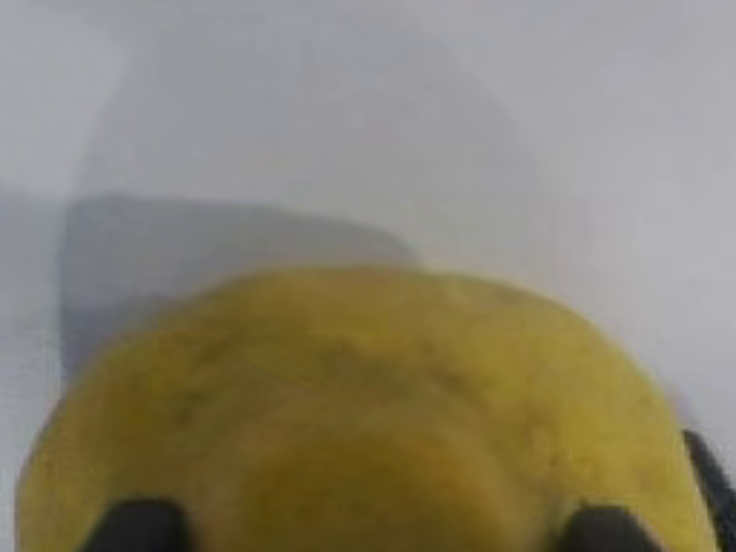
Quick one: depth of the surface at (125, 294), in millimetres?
Roughly 178 mm
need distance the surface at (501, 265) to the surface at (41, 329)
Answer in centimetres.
Roughly 6 cm
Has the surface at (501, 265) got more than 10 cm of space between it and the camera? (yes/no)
Yes
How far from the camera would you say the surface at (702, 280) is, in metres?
Roughly 0.19 m
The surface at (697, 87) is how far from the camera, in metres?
Roughly 0.18 m
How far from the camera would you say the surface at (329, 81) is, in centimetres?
Roughly 18 cm
